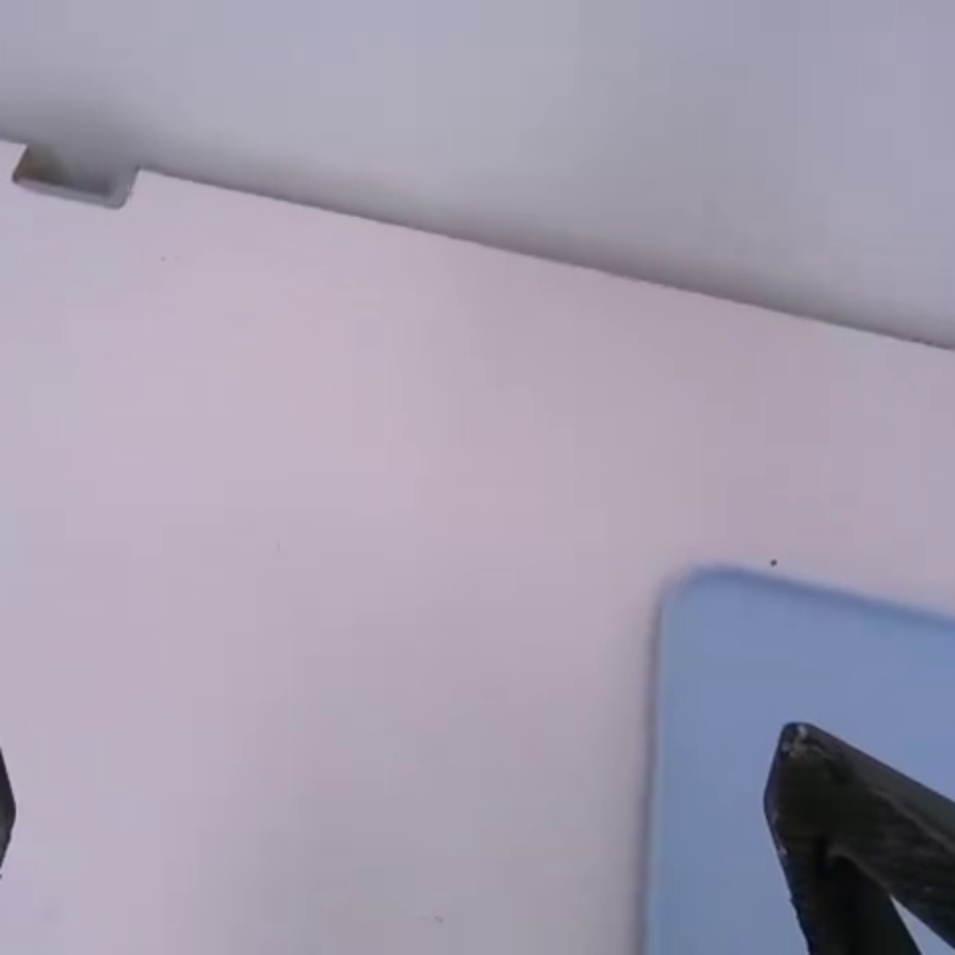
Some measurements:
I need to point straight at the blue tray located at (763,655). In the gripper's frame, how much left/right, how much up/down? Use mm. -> Shift 178 millimetres to the right and 161 millimetres down.
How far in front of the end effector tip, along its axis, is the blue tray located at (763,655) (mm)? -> About 228 millimetres, forward only.
